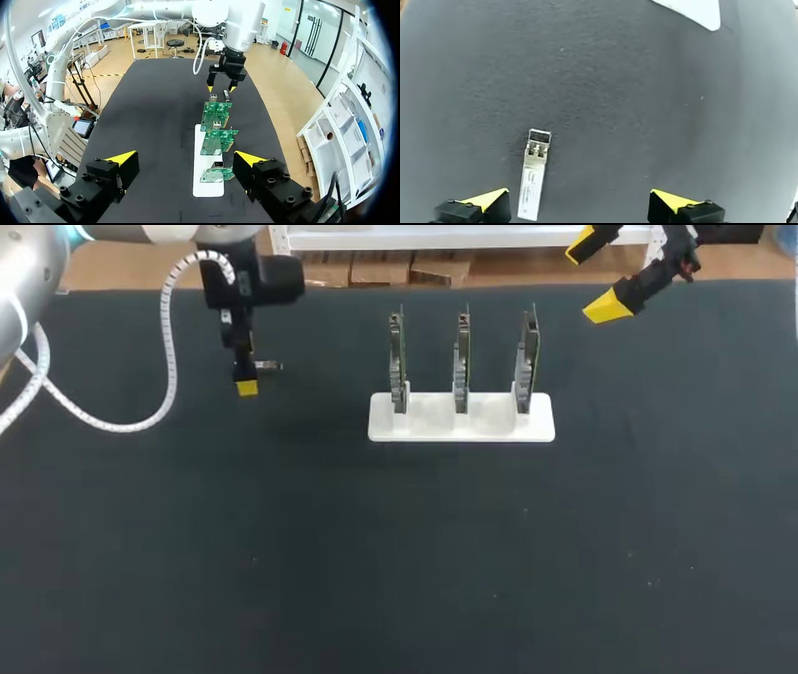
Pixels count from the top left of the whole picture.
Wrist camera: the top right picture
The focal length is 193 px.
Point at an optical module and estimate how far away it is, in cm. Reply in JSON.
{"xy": [531, 185], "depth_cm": 12.1}
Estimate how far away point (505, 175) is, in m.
0.126
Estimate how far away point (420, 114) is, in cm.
11.6
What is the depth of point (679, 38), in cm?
13.3
